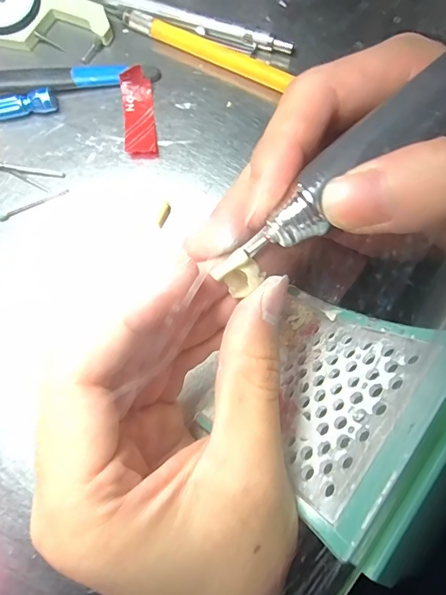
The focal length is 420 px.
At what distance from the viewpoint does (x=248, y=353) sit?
0.401 feet

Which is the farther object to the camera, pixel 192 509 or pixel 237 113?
pixel 237 113

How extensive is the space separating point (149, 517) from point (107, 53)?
23.6cm

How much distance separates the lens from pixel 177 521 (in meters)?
0.111

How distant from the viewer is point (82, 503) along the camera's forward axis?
0.327 feet

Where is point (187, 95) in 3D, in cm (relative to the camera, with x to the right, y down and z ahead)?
(-1.8, -10.6, 22.5)

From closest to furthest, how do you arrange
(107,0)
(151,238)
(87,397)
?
(87,397) → (151,238) → (107,0)

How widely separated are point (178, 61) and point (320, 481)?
8.73 inches

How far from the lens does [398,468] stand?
0.362 ft

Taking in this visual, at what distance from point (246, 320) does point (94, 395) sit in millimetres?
48

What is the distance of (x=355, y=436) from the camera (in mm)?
132

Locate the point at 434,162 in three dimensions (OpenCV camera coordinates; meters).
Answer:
(0.052, -0.033, 0.103)

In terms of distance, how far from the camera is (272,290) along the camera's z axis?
127 millimetres

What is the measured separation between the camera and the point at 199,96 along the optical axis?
22.4 centimetres

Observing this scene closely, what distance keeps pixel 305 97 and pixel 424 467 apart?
0.383 feet

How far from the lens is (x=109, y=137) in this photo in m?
0.218

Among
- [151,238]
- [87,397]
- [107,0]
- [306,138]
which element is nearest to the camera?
[87,397]

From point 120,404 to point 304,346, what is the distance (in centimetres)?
8.3

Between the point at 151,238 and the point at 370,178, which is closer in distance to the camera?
the point at 370,178

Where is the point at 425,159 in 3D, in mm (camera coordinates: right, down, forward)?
(50, -34, 104)

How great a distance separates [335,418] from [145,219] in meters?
0.131

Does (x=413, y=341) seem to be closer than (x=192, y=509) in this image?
No

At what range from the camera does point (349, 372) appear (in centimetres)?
15.2
